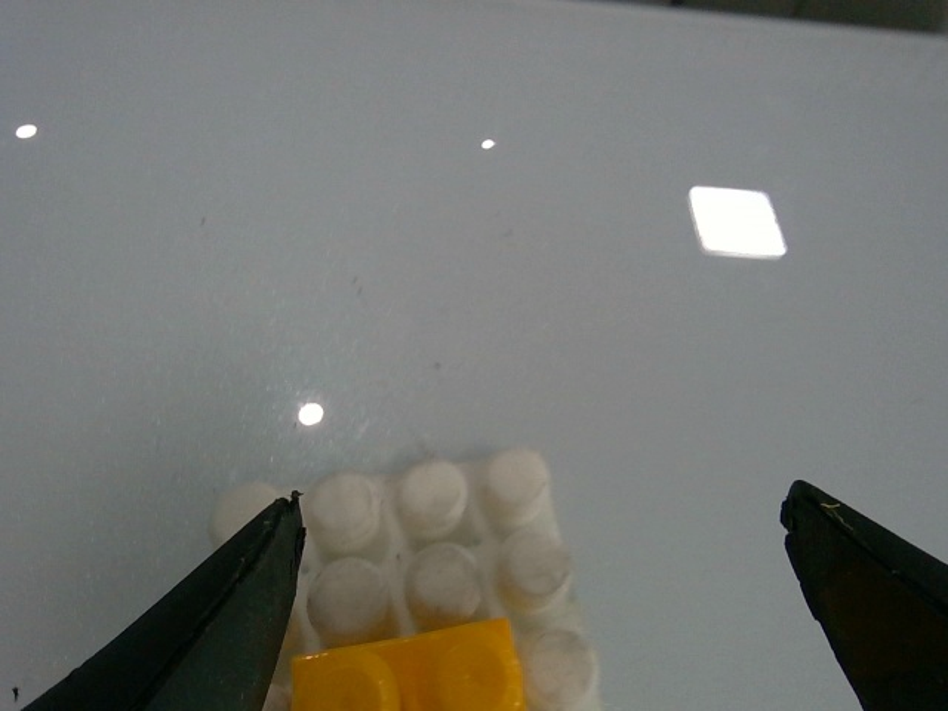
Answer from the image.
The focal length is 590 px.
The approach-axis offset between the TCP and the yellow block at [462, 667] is 0.015m.
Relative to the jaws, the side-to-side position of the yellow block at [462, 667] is 0.012m left.
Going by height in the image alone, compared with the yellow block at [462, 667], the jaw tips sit higher.
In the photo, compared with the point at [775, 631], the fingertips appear higher.
